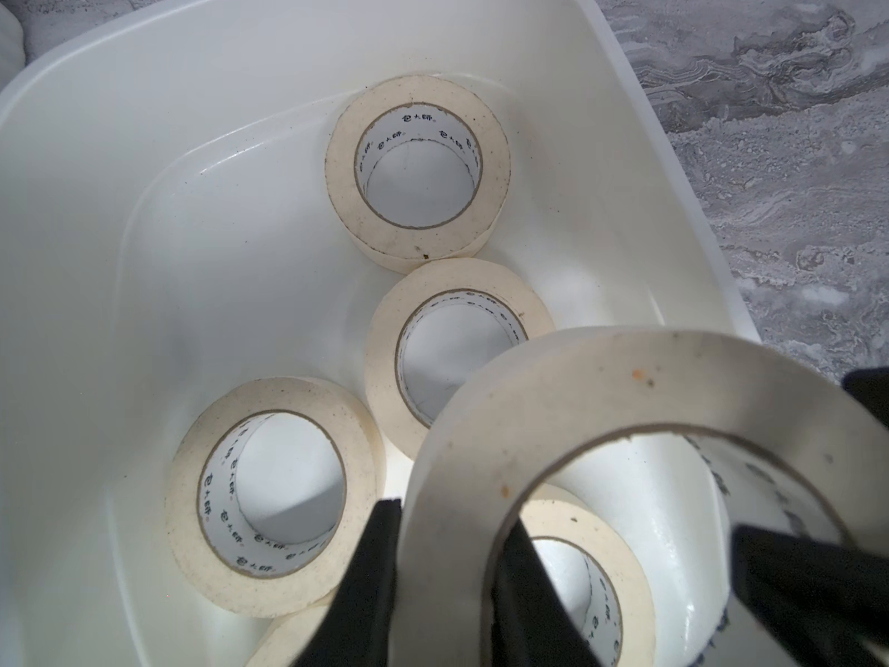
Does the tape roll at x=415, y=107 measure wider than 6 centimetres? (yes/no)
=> yes
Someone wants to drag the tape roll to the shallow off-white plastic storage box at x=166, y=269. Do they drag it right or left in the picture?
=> left
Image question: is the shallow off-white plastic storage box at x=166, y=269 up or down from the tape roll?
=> down
